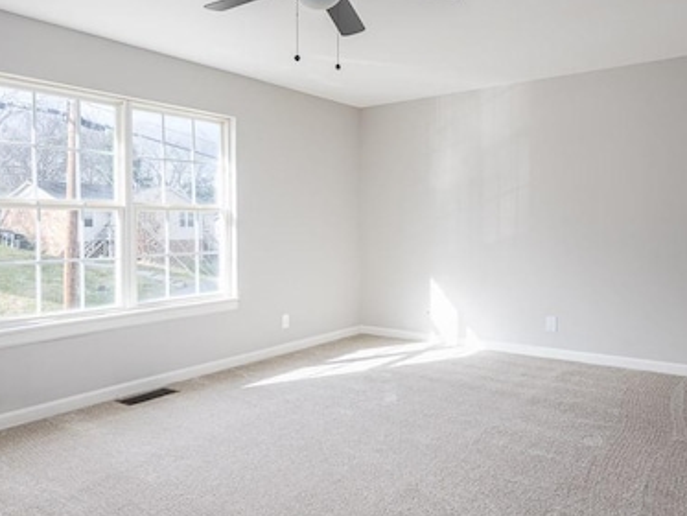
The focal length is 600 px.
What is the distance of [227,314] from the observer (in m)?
5.04

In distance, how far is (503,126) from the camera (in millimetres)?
5411

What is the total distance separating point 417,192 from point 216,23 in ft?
9.52

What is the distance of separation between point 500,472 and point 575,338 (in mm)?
2532

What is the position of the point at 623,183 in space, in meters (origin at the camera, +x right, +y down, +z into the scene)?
(2.30, -0.61, 4.80)

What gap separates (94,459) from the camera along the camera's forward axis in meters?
3.18

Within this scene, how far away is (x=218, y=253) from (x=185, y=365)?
0.96 meters

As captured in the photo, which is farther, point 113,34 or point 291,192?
point 291,192

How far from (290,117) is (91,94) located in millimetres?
1902

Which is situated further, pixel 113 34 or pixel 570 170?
pixel 570 170

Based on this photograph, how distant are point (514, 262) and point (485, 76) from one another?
5.53 feet

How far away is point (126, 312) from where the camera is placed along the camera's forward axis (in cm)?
432

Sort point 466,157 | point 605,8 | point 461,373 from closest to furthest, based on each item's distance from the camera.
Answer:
point 605,8 → point 461,373 → point 466,157

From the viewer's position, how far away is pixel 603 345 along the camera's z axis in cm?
497

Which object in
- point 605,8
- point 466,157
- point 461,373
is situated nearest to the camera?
point 605,8

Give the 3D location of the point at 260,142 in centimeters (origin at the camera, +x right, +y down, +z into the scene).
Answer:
(-73, -102, 526)

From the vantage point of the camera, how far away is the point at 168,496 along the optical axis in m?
2.75

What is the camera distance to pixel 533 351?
17.5 feet

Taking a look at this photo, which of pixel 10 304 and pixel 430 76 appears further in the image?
pixel 430 76

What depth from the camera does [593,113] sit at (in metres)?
4.89

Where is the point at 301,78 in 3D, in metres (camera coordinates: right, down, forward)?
(-0.37, -1.57, 5.15)

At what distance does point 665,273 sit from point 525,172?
1429mm

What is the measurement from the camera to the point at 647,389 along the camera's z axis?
166 inches
